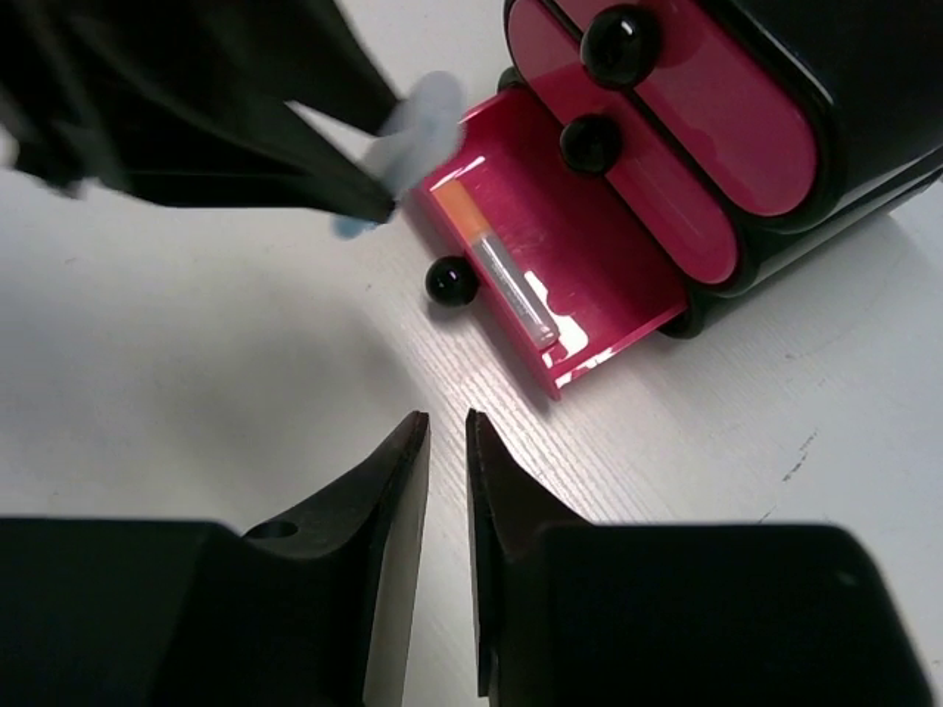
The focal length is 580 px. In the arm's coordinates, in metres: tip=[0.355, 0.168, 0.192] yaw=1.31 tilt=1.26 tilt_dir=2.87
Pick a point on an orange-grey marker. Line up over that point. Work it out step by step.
Orange-grey marker: at (501, 273)
Where the gripper would land: (450, 509)
Error right in the picture ≈ 0.027 m
Error up in the picture ≈ 0.131 m
Picture right, in the arm's axes = (cos(yaw), sin(yaw)) = (cos(1.31), sin(1.31)) = (0.258, 0.966)
Picture up, in the arm's axes = (-sin(yaw), cos(yaw)) = (-0.966, 0.258)
Move = error right · picture right + error up · picture up = 0.027 · (0.258, 0.966) + 0.131 · (-0.966, 0.258) = (-0.120, 0.060) m
Target = tip + move = (0.355, 0.168) + (-0.120, 0.060) = (0.235, 0.228) m
Length of the move = √((-0.120)² + 0.060²) = 0.134 m
Lined up already (within 0.02 m)? 0.134 ≥ 0.02, so no
